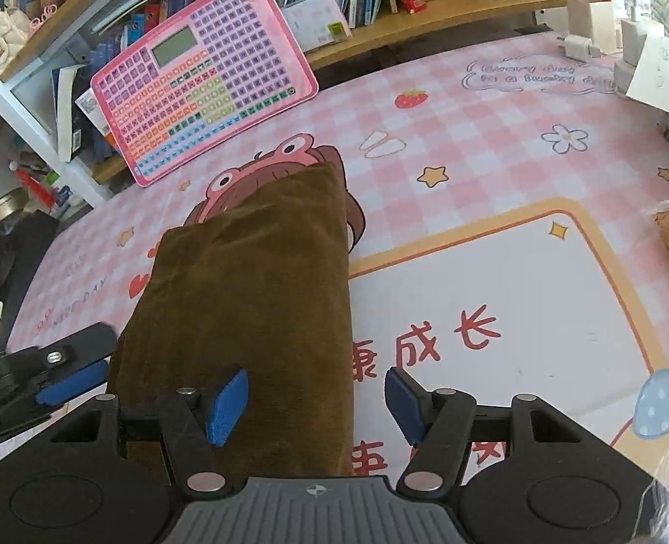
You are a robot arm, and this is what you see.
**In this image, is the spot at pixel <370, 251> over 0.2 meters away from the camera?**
yes

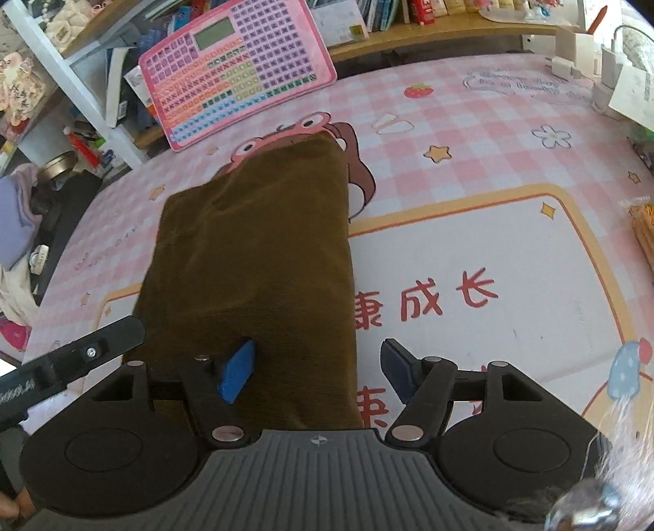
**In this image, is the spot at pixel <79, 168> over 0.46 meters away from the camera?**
yes

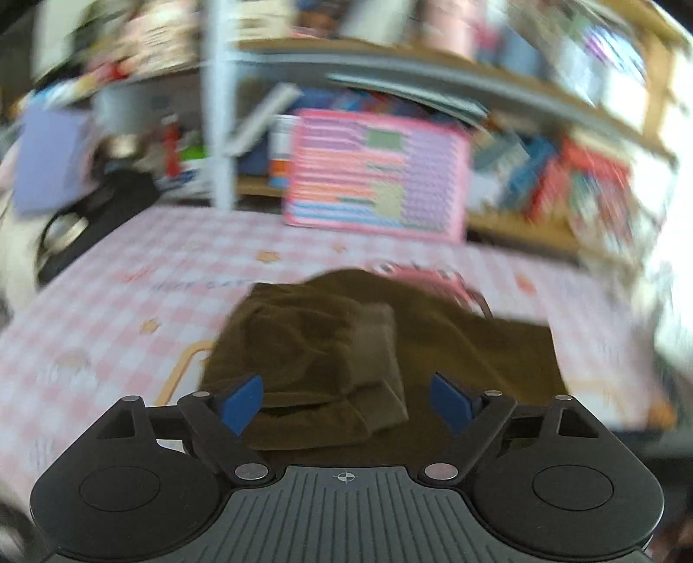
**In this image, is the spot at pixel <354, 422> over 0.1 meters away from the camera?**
yes

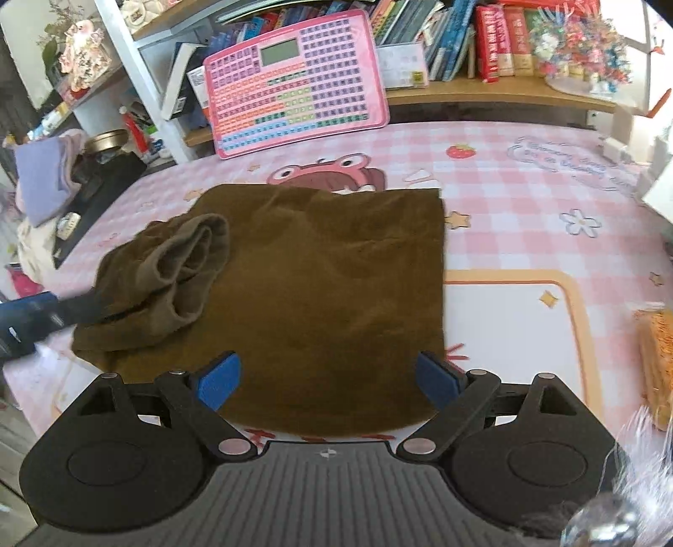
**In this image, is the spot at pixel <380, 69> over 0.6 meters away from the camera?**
no

